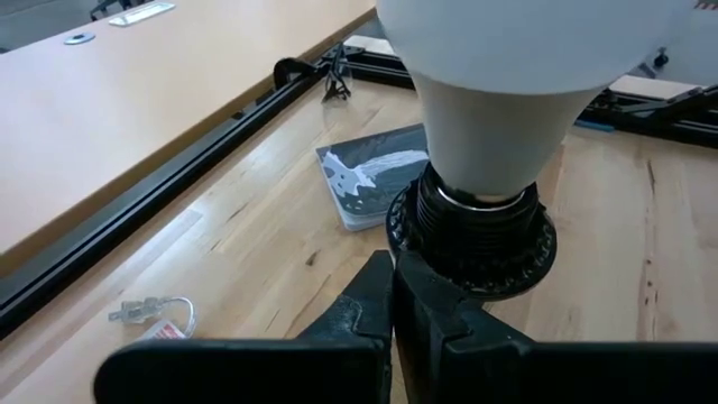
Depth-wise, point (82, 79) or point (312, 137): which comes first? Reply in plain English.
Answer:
Pretty sure it's point (312, 137).
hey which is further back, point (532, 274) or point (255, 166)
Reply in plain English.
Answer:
Point (255, 166), by depth.
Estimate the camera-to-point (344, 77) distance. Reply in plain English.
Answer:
Depth: 24.4 in.
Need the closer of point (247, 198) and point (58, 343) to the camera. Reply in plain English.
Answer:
That would be point (58, 343).
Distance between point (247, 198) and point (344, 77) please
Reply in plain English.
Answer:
Just about 11.7 in.
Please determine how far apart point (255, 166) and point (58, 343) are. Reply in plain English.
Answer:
10.7 in or so.
